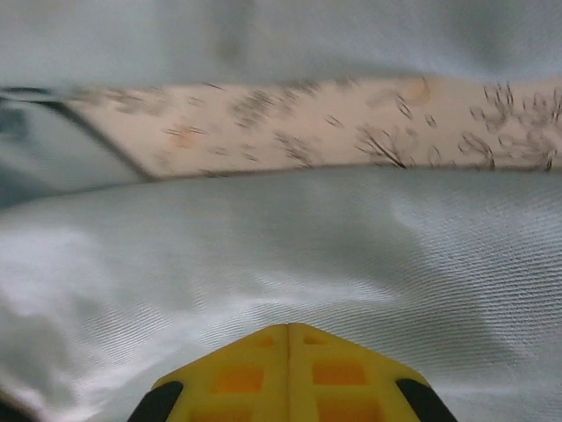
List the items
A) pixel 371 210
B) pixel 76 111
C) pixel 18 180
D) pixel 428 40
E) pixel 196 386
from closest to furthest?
1. pixel 196 386
2. pixel 428 40
3. pixel 371 210
4. pixel 76 111
5. pixel 18 180

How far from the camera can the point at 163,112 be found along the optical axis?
151 mm

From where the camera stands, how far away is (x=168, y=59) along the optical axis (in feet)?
0.460

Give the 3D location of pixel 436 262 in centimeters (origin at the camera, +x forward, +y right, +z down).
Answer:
(12.0, 5.4, 1.8)

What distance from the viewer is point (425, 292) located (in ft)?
0.408

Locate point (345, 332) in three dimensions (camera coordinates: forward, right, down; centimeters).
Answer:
(14.3, 2.6, 5.1)

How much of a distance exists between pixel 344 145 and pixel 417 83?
0.030 meters

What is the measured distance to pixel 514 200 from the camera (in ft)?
0.346

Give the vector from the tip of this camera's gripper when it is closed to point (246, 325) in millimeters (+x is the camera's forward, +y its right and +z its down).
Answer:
(64, -18, 17)

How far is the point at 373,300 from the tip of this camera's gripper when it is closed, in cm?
5.3

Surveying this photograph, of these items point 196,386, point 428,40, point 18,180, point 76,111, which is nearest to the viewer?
point 196,386

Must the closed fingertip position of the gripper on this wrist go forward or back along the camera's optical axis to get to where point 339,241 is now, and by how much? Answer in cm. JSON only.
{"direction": "forward", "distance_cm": 4.0}

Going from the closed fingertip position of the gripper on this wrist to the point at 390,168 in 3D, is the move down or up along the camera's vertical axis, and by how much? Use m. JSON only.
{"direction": "up", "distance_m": 0.050}

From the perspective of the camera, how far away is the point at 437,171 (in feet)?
0.368

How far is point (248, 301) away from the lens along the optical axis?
0.153m

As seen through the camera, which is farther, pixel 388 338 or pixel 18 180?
pixel 18 180

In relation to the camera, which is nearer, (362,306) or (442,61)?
(442,61)

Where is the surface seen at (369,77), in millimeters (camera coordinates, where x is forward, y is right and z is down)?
(113, 28, -44)

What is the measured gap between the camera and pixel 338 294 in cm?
13.9

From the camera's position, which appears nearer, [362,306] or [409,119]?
[409,119]

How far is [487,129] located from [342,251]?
64mm

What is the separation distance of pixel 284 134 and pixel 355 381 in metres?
0.089

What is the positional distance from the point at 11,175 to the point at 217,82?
164mm

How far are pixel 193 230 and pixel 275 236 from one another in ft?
0.136

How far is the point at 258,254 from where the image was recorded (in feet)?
0.488

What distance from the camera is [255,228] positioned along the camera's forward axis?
5.81 inches

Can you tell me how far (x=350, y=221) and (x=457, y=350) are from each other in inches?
2.41
